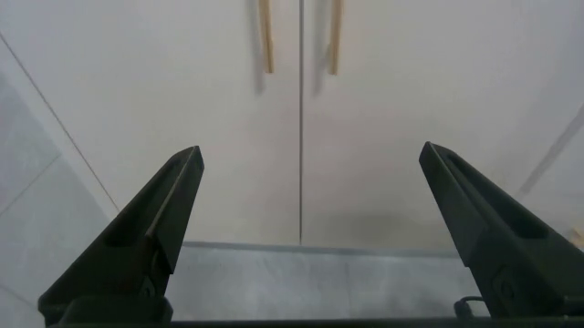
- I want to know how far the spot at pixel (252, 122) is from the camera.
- 46.6 centimetres
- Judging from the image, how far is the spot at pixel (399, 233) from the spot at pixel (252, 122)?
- 44.2 centimetres
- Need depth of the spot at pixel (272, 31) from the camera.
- 36.3 centimetres
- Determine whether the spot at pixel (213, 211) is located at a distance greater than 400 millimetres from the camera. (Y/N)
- Y
